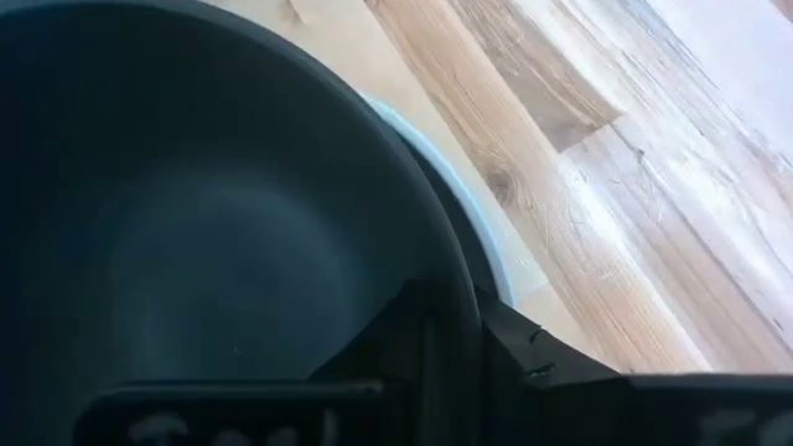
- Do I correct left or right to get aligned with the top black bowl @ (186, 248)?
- Left
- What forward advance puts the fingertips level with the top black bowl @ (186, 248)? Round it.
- 0.04 metres
